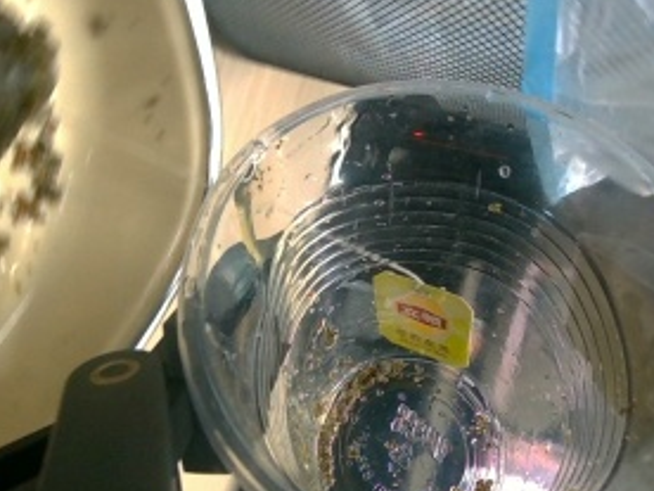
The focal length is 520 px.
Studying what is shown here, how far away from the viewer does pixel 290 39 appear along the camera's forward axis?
0.28m

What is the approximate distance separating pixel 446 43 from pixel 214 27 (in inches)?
5.16

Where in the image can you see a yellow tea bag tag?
(425, 316)

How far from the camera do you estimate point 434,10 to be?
0.24 metres

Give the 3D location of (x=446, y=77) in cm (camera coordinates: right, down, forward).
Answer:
(6.5, -9.1, 27.1)

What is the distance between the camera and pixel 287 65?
31.5cm

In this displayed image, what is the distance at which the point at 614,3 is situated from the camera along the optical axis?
0.23 metres

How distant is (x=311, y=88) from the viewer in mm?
448

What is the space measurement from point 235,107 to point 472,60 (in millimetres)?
172

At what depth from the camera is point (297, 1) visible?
25.5 cm

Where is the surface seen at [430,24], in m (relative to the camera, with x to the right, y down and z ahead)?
(0.052, -0.110, 0.250)

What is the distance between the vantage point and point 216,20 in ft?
0.94

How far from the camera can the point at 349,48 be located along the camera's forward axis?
0.900 feet
